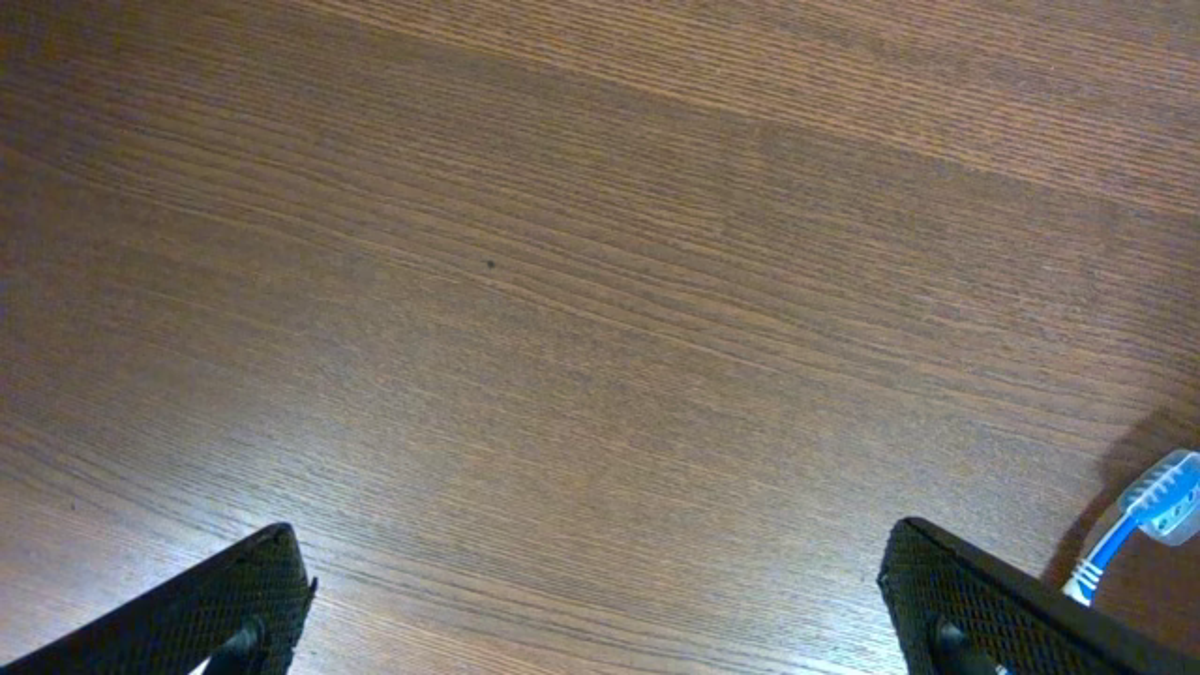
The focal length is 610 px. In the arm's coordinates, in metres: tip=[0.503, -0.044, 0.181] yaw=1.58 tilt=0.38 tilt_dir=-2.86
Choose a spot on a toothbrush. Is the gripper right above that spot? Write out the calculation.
Toothbrush: pixel (1159, 499)
Going straight down, the gripper lands at: (643, 375)
Gap right in the picture ≈ 0.216 m
Gap up in the picture ≈ -0.044 m
Picture right, in the arm's axes = (cos(yaw), sin(yaw)) = (cos(1.58), sin(1.58)) = (-0.009, 1.000)
Picture up, in the arm's axes = (-sin(yaw), cos(yaw)) = (-1.000, -0.009)
Move = gap right * picture right + gap up * picture up = 0.216 * (-0.009, 1.000) + (-0.044) * (-1.000, -0.009) = (0.042, 0.216) m
New position = tip + move = (0.503, -0.044) + (0.042, 0.216) = (0.545, 0.172) m
Length of the move = sqrt(0.042^2 + 0.216^2) = 0.220 m
Lined up (within 0.02 m)? 0.220 >= 0.02, so no
